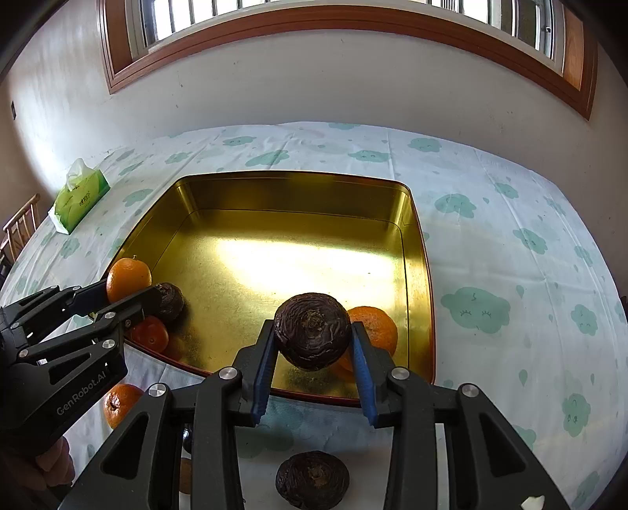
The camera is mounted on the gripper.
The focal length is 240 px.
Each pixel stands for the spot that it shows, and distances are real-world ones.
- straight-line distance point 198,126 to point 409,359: 30 inches
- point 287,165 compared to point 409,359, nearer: point 409,359
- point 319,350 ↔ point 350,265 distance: 4 inches
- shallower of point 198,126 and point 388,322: point 388,322
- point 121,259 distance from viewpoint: 5 inches
